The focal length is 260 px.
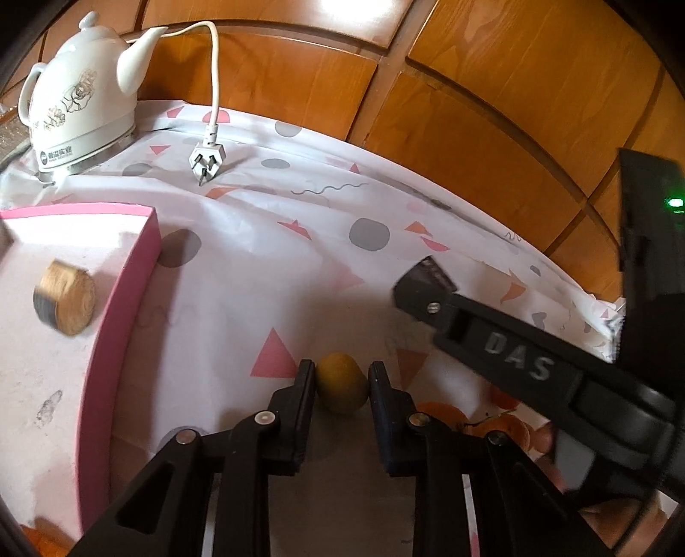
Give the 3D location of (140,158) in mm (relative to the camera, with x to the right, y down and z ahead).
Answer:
(-202, -141, 180)

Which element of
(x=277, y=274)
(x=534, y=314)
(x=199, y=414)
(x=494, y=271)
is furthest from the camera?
(x=534, y=314)

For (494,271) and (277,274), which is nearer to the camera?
(277,274)

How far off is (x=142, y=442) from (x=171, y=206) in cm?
14.2

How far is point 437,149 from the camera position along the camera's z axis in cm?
27.9

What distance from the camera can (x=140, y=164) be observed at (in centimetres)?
17.1

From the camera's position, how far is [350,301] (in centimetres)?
16.5

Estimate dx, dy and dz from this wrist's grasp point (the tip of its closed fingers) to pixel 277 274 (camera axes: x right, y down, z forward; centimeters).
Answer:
(-3.6, -4.9, 2.0)

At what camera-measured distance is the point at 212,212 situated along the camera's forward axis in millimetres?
151

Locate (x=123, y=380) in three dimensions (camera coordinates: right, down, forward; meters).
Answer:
(-0.096, 0.036, 0.083)

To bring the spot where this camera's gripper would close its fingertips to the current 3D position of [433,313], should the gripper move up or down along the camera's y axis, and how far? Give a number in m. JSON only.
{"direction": "up", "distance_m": 0.028}

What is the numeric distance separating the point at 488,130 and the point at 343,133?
187mm

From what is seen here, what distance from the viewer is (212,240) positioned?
0.145m

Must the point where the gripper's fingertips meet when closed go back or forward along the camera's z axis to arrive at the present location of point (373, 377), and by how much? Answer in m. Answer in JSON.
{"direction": "back", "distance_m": 0.025}

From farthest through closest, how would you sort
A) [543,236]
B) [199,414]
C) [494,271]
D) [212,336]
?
1. [543,236]
2. [494,271]
3. [212,336]
4. [199,414]

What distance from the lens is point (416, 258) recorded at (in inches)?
7.96

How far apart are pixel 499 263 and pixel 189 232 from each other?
333 mm

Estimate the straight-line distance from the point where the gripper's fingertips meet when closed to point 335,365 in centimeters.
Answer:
2.5

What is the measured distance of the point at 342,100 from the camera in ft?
0.806

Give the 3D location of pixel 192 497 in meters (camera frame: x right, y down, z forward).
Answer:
(-0.038, 0.052, 0.045)

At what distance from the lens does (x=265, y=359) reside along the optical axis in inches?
4.70

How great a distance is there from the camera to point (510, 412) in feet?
0.528

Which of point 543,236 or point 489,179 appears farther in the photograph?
point 543,236

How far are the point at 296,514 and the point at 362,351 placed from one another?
94 mm

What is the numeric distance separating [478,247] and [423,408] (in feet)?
0.780

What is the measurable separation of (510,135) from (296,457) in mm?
391
